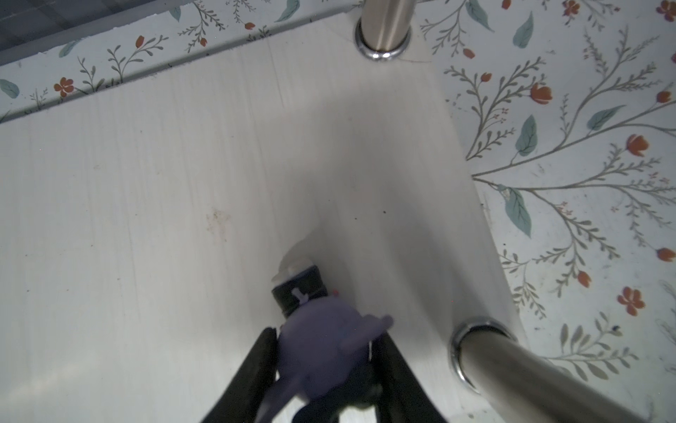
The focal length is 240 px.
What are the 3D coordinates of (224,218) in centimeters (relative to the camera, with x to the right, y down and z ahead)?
(-5.3, 0.6, 12.4)

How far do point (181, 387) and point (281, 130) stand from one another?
13.0 cm

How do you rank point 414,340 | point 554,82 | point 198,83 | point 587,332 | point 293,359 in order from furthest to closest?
point 554,82 → point 587,332 → point 198,83 → point 414,340 → point 293,359

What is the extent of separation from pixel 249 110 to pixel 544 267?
0.222 m

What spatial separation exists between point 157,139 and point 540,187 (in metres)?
0.258

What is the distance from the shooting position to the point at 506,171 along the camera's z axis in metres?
0.179

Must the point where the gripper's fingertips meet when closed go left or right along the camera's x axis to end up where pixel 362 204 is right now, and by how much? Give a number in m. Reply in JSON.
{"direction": "right", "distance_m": 0.020}

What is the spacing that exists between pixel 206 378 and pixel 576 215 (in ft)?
0.842

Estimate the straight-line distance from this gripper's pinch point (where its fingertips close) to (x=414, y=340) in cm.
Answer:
4.6

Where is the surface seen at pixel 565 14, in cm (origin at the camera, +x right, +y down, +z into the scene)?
(19.3, -14.4, 19.0)

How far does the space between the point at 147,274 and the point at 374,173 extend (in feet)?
0.419

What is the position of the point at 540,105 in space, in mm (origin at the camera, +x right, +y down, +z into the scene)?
(166, -73, 183)

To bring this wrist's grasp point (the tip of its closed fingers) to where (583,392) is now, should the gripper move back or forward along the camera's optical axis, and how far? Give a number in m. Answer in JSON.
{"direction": "back", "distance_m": 0.035}

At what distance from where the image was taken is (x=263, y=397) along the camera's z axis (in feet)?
0.239

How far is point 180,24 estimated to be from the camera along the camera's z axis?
21.7 centimetres

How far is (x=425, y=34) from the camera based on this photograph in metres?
0.197

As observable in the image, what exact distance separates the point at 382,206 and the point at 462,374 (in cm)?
7.8

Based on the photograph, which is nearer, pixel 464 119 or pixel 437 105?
pixel 437 105

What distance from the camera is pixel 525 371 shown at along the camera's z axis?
73 millimetres

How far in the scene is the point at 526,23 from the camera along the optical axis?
192 millimetres

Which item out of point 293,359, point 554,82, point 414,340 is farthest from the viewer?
point 554,82

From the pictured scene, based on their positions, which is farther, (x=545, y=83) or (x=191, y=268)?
(x=545, y=83)

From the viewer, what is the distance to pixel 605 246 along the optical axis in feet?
0.550

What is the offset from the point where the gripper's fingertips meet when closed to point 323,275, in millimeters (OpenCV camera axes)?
(0, -18, 22)

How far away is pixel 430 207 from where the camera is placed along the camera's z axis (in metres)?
0.117

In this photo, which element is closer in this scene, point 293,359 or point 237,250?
point 293,359

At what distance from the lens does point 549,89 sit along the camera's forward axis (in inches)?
7.24
